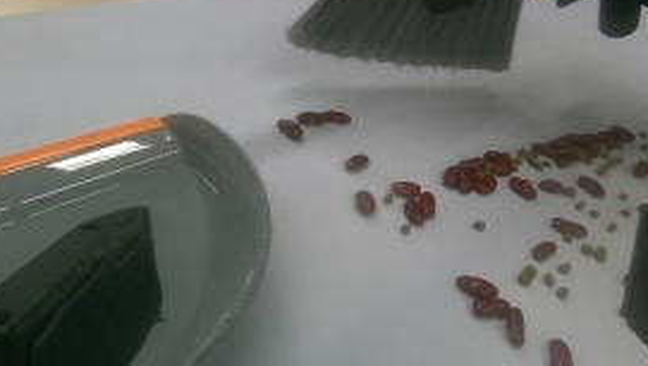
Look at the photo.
Question: Say how much deeper point <362, 139> sits than point <610, 293>. No need to be exact.
Answer: 63 mm

Question: how far away is point <280, 101> from the camera in this shot
No need to be exact.
Answer: 298 mm

Question: Compute the norm of the vector from point <610, 293> to point <288, 307>. No need to be exact.
Answer: 139 mm

